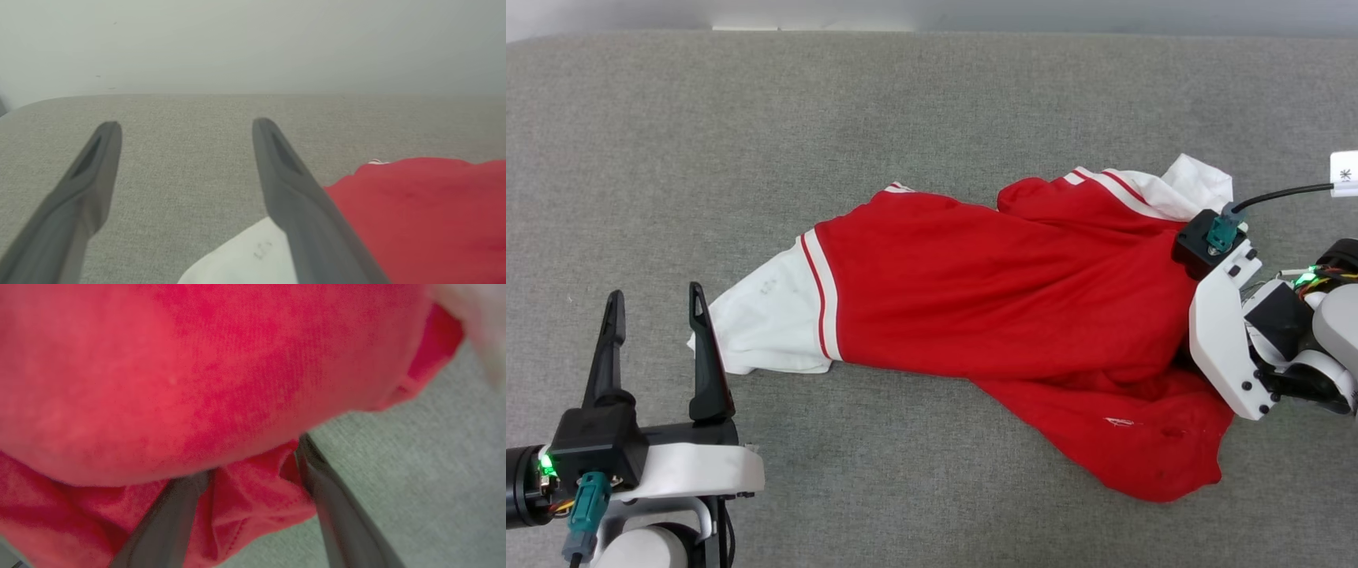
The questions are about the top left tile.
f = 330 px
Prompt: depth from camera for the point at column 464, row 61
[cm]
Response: 59.8 cm

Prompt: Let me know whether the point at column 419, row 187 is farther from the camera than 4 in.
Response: yes

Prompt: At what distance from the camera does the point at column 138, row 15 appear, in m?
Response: 0.572 m

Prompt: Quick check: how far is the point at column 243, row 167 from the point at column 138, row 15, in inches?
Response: 16.5 in

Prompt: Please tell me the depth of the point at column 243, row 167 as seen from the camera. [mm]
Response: 306 mm

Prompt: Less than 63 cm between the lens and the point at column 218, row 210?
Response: yes

